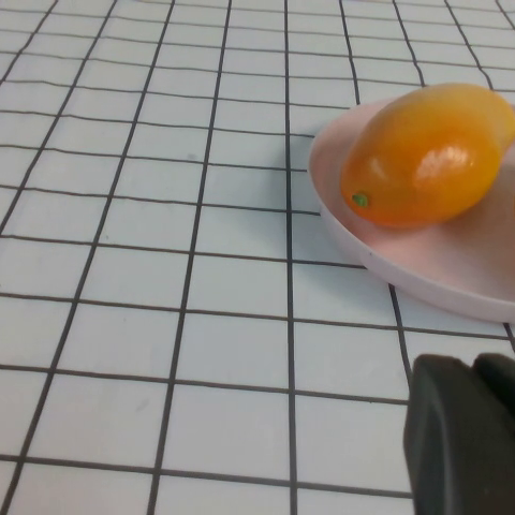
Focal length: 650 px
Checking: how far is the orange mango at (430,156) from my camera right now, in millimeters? Approx. 294mm.
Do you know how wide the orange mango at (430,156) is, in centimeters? Approx. 6.5cm.
